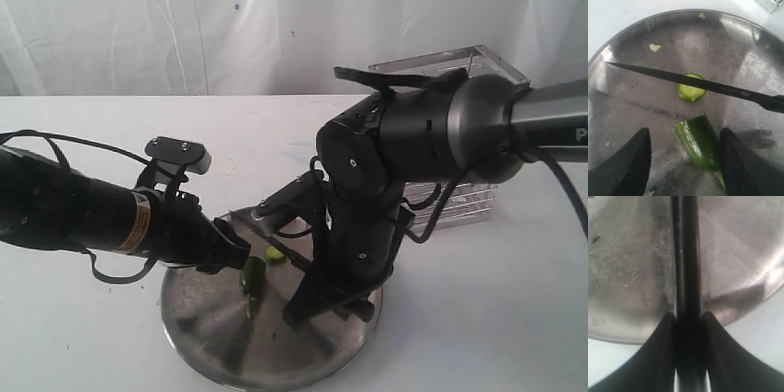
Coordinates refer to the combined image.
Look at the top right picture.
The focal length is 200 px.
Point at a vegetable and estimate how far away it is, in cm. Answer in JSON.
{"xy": [700, 141], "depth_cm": 15.2}
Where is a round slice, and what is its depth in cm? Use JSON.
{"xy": [691, 88], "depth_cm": 18.4}
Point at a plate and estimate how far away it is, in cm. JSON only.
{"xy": [593, 106], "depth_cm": 16.8}
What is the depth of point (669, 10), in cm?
22.6
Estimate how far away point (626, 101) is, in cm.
17.6
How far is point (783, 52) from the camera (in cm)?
22.3
